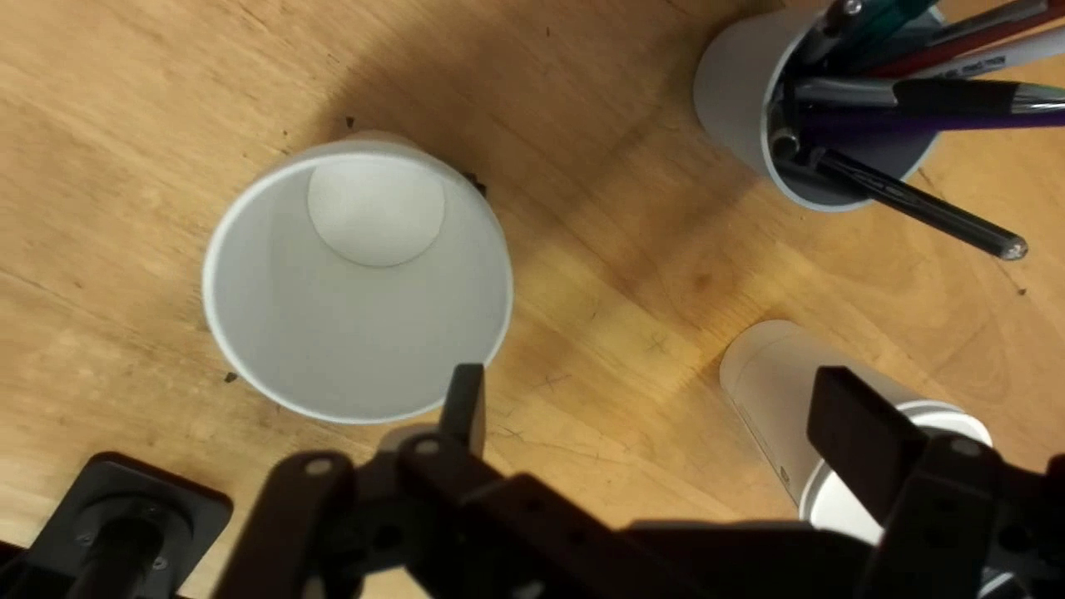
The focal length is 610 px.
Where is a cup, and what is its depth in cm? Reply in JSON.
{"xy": [360, 279], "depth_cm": 27.4}
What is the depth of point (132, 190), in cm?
26.4
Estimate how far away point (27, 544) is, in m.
0.327
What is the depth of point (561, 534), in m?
0.085
